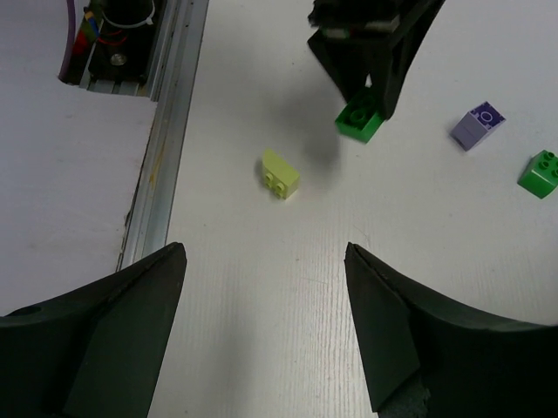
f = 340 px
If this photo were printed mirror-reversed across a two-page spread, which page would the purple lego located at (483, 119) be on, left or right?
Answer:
left
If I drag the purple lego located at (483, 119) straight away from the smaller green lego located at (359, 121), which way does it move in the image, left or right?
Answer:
right
